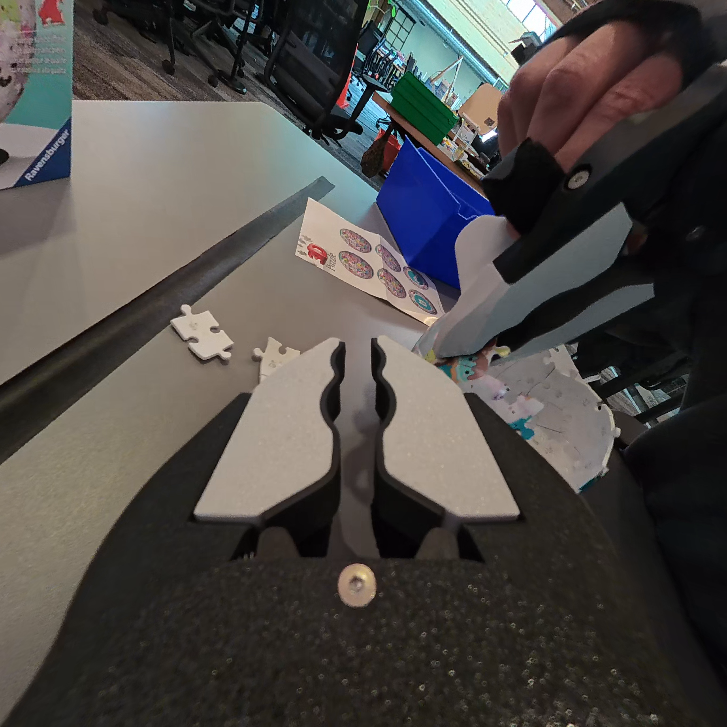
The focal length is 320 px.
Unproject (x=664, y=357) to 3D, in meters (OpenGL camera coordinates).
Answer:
(0.998, 0.021, -1.059)

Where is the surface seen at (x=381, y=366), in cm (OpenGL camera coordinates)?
(0.6, -0.1, -10.8)

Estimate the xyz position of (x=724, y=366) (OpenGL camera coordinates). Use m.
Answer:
(0.365, -0.003, -0.324)

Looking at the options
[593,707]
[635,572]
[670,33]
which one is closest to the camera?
[593,707]

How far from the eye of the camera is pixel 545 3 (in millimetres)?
5022

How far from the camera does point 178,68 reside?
215.6cm

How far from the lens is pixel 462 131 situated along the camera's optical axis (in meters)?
2.287

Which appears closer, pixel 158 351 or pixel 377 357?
pixel 377 357

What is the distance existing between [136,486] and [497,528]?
13.8 cm

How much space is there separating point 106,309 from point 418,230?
384mm

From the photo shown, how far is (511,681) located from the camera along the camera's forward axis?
0.040 m

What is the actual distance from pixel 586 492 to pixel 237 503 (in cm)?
40.5

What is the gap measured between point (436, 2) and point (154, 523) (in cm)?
758.9

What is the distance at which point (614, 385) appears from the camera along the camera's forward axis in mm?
1314

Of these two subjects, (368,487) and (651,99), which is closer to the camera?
(651,99)

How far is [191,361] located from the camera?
176 millimetres

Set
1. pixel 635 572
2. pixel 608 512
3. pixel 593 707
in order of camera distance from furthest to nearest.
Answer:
pixel 608 512 → pixel 635 572 → pixel 593 707

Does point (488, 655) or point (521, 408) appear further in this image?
point (521, 408)

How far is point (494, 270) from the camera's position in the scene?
0.421 ft

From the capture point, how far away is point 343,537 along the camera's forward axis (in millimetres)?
165

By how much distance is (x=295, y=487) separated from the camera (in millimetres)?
68

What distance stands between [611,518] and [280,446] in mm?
421
